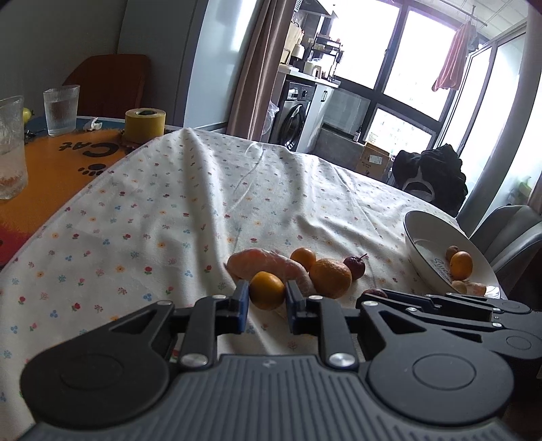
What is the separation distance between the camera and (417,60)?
185.9 cm

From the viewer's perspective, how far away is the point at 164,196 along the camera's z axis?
28.3cm

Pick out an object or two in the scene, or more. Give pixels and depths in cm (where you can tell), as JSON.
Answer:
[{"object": "flowered cloth", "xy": [163, 210], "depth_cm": 25.9}, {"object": "grey chair", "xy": [508, 237]}, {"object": "small orange", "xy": [267, 288], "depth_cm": 13.7}]

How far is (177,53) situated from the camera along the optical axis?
73.2 cm

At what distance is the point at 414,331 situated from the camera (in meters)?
0.07

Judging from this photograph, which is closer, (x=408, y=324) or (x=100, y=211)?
(x=408, y=324)

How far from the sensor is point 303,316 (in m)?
0.10

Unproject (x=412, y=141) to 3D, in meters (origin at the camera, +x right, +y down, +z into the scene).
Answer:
(1.594, -0.938, 2.349)

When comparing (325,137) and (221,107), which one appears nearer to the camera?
(221,107)

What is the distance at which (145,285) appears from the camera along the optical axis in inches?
7.19

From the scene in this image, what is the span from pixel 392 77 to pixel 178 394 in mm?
2950

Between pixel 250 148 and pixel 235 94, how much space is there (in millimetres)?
757

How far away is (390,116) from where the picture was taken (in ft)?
7.70

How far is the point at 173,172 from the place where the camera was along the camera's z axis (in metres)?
0.33

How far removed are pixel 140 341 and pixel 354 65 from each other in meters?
3.03

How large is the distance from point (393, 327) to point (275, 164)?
396 millimetres

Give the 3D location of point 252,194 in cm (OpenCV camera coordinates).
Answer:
(-2.1, -4.2, 33.7)

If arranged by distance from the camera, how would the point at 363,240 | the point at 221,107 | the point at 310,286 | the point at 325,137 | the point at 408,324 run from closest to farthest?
the point at 408,324, the point at 310,286, the point at 363,240, the point at 221,107, the point at 325,137
